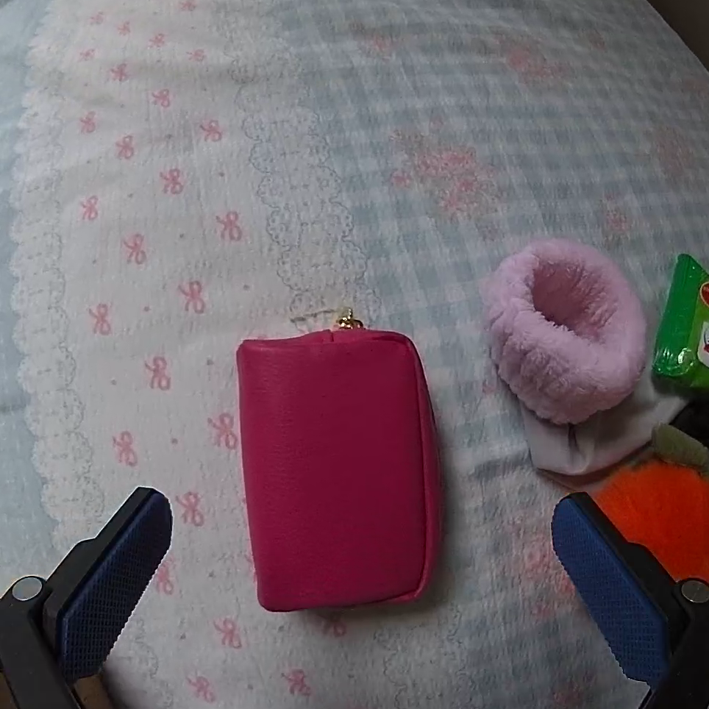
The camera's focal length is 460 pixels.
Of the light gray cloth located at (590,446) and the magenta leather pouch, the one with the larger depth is the light gray cloth.
